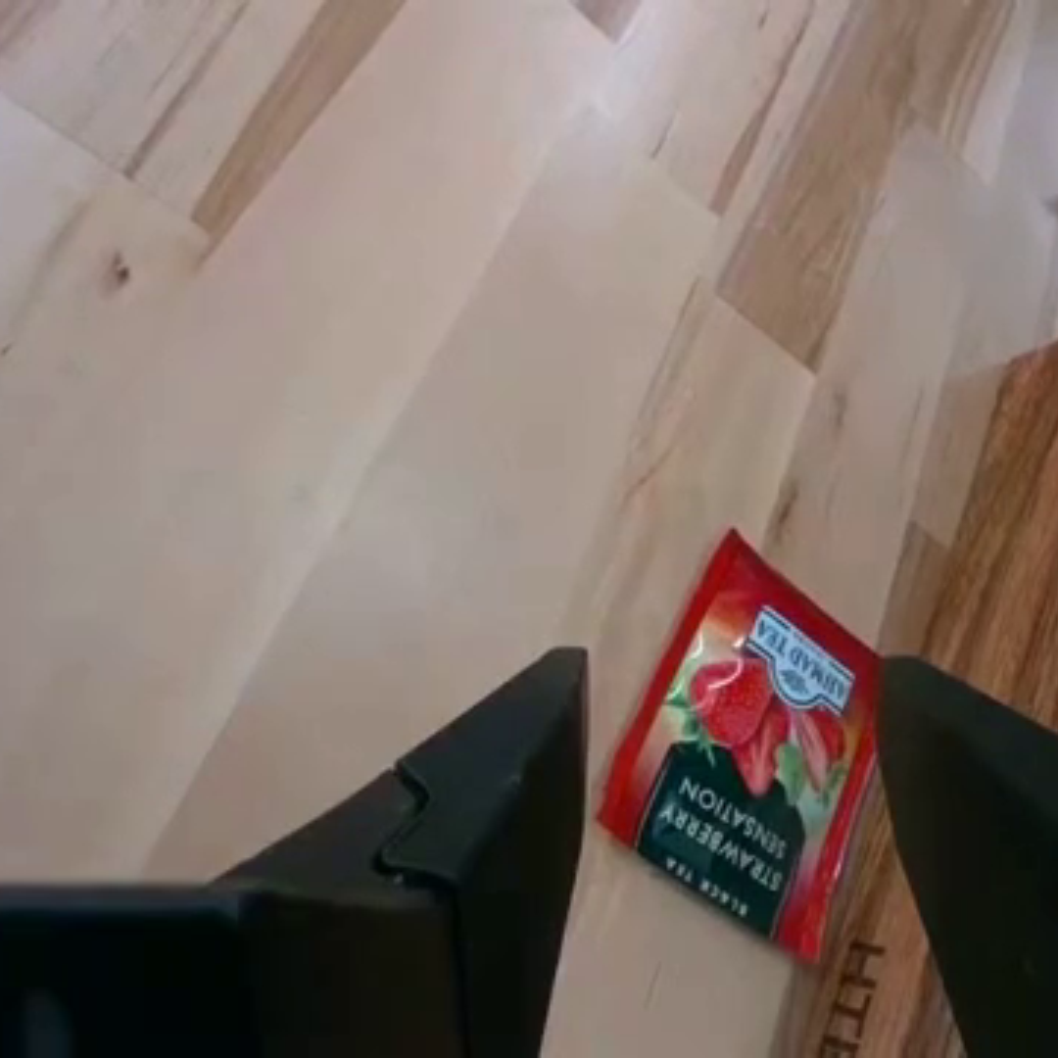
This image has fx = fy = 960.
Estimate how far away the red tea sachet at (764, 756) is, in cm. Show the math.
True size ≈ 7.3 cm
Endpoints: (697, 891), (832, 620)
Size in the image = √((832 - 697)² + (891 - 620)²) = 303 px
Distance = focal length · true size / size in the image = 960 · 7.3 / 303 = 23.1 cm
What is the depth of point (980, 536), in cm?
26.6
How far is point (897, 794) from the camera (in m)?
0.10
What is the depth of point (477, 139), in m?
0.21
